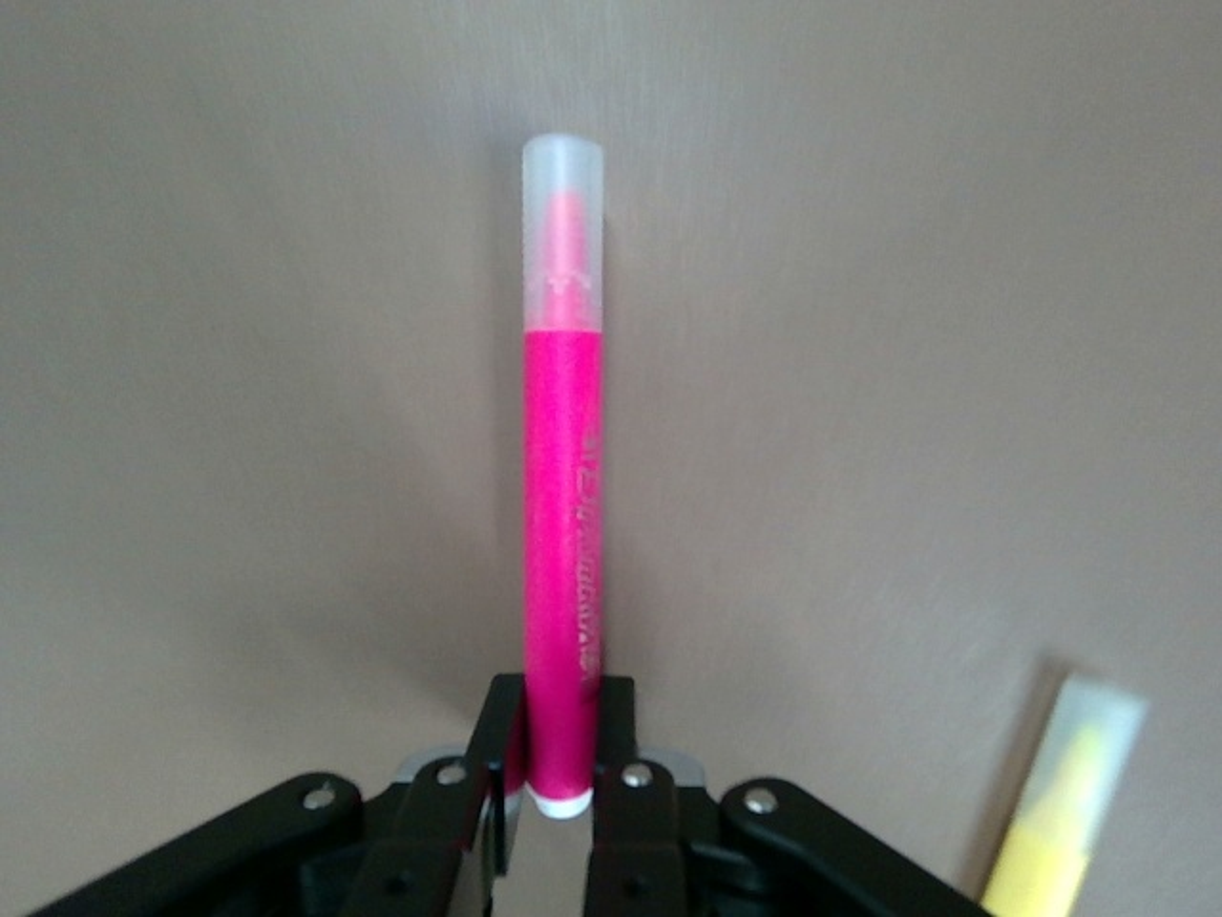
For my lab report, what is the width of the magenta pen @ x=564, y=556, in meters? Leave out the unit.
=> 0.015
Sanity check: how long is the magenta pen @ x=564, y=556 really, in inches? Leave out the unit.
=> 5.1
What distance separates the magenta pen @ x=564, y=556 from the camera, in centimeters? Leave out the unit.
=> 13.9
